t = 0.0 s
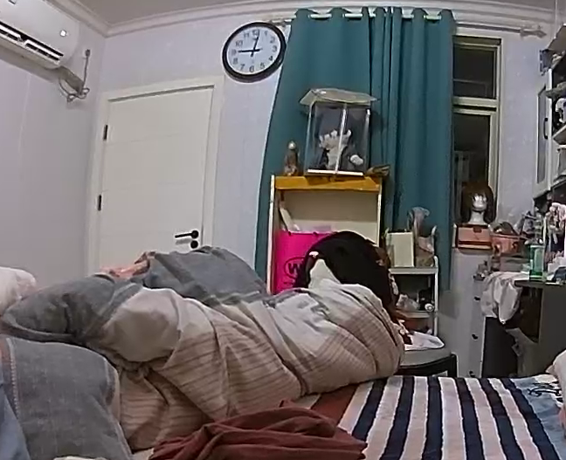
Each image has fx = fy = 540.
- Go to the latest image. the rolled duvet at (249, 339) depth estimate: 1.00 meters
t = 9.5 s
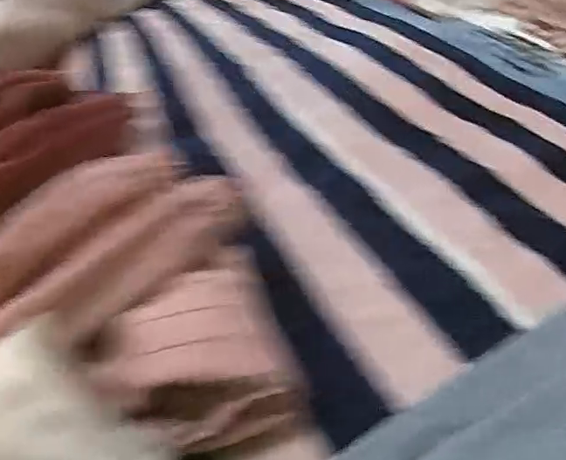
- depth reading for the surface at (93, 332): 0.19 meters
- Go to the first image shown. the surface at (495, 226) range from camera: 3.02 meters
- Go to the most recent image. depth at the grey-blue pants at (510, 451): 0.15 meters
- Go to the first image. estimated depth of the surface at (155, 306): 0.89 meters
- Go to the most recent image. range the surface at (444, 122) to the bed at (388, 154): 0.07 meters
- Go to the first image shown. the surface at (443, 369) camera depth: 2.05 meters
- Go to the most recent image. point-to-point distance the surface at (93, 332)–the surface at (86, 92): 0.24 meters
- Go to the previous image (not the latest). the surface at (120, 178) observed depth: 3.66 meters
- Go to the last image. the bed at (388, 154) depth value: 0.35 meters
